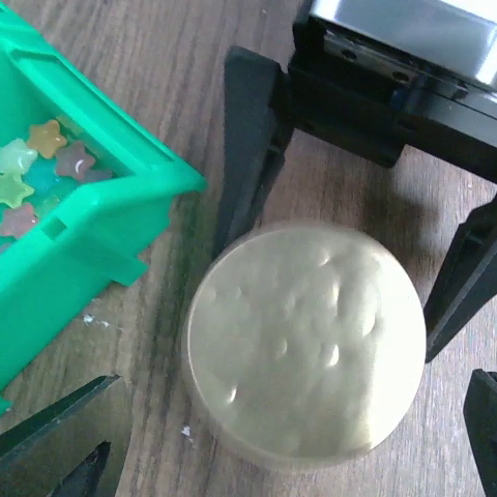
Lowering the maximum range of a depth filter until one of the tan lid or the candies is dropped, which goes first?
the candies
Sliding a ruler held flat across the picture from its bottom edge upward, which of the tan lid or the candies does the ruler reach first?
the tan lid
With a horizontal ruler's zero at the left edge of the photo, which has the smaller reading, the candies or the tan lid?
the candies
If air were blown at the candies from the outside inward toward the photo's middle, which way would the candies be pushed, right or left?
right
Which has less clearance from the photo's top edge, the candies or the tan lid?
the candies
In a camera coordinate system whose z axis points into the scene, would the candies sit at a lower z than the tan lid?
no
